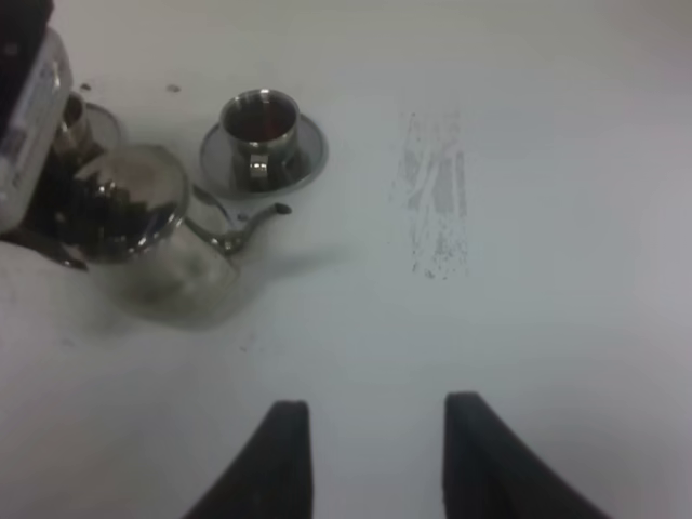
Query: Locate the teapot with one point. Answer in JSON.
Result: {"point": [150, 231]}
